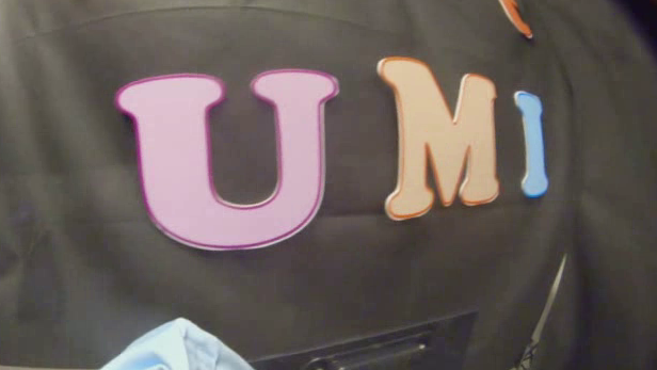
### Please tell me the depth of pixel <428, 110> as seen from the camera. Use a full sentence.
The z-distance from the camera to pixel <428, 110> is 23.9 inches.

### What's the camera's distance to pixel <433, 243>? Use a full sentence.
Pixel <433, 243> has a depth from the camera of 25.9 inches.

### Find the distance between pixel <233, 328> and the camera. Use a full sentence.
From where the picture was taken, pixel <233, 328> is about 21.0 inches away.

### What's the depth of pixel <261, 222> in this frame? Use a full sentence.
The estimated depth of pixel <261, 222> from the camera is 20.9 inches.

### How do pixel <386, 60> and pixel <111, 87> compare, which is closer to the camera? Use a full sentence.
Between pixel <111, 87> and pixel <386, 60>, the nearer to the camera turns out to be pixel <111, 87>.

### Any idea how far pixel <428, 110> is from pixel <433, 243>? Use a full sentence.
A straight line from pixel <428, 110> to pixel <433, 243> would be 11.0 inches long.

